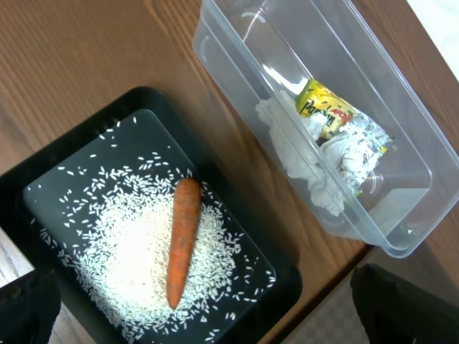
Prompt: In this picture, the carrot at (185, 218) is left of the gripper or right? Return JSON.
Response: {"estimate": "left"}

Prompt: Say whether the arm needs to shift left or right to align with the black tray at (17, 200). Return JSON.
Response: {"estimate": "left"}

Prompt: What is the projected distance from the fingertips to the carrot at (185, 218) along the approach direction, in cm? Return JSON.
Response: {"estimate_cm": 18.8}

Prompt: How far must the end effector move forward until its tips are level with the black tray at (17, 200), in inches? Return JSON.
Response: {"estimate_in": 7.3}

